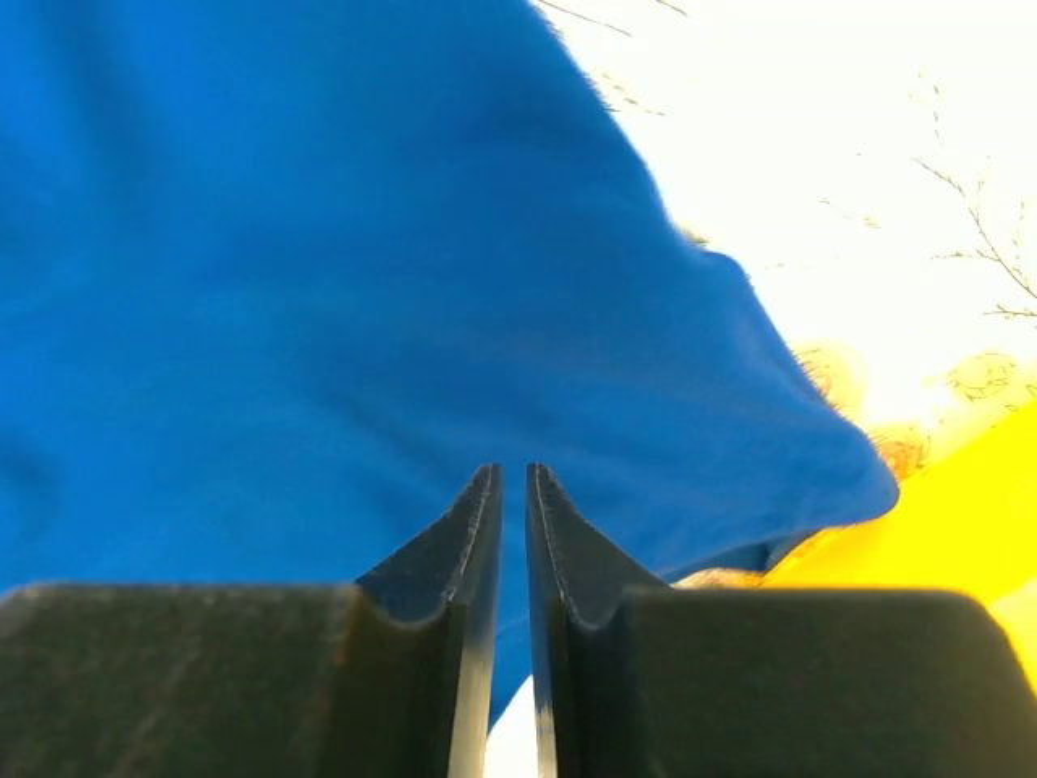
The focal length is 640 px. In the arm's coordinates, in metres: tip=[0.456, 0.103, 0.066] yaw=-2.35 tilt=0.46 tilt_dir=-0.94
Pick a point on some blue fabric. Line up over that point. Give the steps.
Blue fabric: pixel (341, 255)
Spot straight below the gripper: (503, 401)
Gap right in the picture ≈ -0.043 m
Gap up in the picture ≈ 0.043 m
Picture right, in the arm's axes = (cos(yaw), sin(yaw)) = (cos(-2.35), sin(-2.35)) = (-0.703, -0.711)
Picture up, in the arm's axes = (-sin(yaw), cos(yaw)) = (0.711, -0.703)
Move = gap right * picture right + gap up * picture up = -0.043 * (-0.703, -0.711) + 0.043 * (0.711, -0.703) = (0.061, 0.000) m
New position = tip + move = (0.456, 0.103) + (0.061, 0.000) = (0.517, 0.103) m
Length of the move = sqrt(0.061^2 + 0.000^2) = 0.061 m
Lined up to begin with (within 0.02 m)? 0.061 >= 0.02, so no
